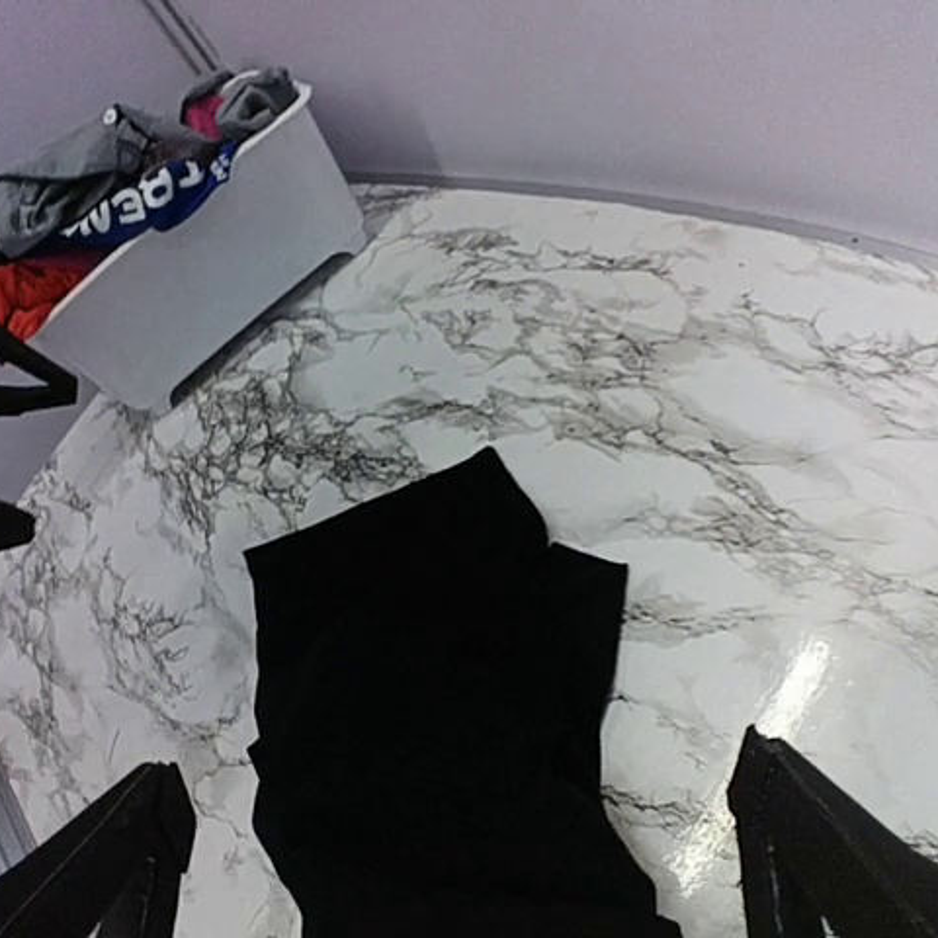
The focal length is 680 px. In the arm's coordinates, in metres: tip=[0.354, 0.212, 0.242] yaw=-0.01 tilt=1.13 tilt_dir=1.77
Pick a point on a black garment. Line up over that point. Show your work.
Black garment: at (438, 643)
Spot straight below the gripper: (645, 850)
Error right in the picture ≈ -0.099 m
Error up in the picture ≈ 0.122 m
Picture right, in the arm's axes = (cos(yaw), sin(yaw)) = (cos(-0.01), sin(-0.01)) = (1.000, -0.010)
Picture up, in the arm's axes = (-sin(yaw), cos(yaw)) = (0.010, 1.000)
Move = error right × picture right + error up × picture up = -0.099 × (1.000, -0.010) + 0.122 × (0.010, 1.000) = (-0.098, 0.123) m
Goal = tip + move = (0.354, 0.212) + (-0.098, 0.123) = (0.256, 0.335) m
Length of the move = √((-0.098)² + 0.123²) = 0.157 m
Lined up to begin with (within 0.02 m)? 0.157 ≥ 0.02, so no
